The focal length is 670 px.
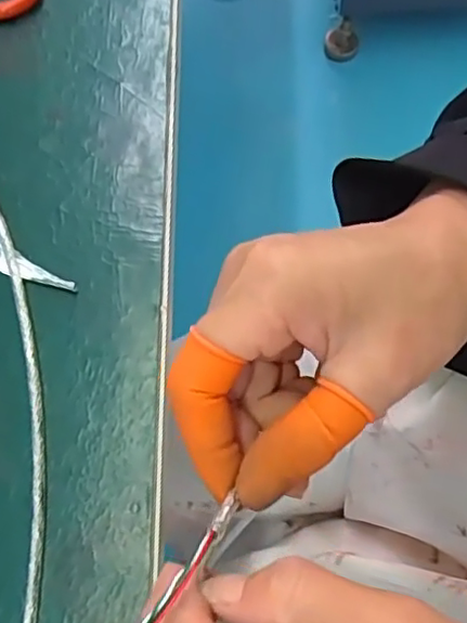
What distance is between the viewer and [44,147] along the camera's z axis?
0.305 m

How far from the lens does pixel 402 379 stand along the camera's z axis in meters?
0.196

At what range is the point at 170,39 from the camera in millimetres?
323

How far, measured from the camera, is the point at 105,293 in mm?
282

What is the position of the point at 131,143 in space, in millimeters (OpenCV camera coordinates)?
(-46, -75, 306)

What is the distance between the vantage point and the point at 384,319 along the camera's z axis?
19.7 cm

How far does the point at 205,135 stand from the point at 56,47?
3.272 ft

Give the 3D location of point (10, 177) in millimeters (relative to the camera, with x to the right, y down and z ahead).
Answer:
(-98, -59, 298)

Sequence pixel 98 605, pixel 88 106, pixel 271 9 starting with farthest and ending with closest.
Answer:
pixel 271 9, pixel 88 106, pixel 98 605

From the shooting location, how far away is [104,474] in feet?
0.846

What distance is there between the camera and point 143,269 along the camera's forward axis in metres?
0.285

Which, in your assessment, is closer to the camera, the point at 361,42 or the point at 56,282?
the point at 56,282

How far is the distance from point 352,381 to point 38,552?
0.457ft

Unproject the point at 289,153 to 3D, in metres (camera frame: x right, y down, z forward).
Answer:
(0.109, -0.304, 1.312)

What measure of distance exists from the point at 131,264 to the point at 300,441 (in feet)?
0.409

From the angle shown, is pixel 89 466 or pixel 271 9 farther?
pixel 271 9

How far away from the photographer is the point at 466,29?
1.155m

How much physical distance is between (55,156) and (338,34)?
1.023 meters

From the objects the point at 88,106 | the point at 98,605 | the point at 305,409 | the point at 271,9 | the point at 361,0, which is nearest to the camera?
the point at 305,409

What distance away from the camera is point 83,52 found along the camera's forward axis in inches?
12.60

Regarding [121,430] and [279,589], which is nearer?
[279,589]

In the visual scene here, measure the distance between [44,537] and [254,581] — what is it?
0.104 meters

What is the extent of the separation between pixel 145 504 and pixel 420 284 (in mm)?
133
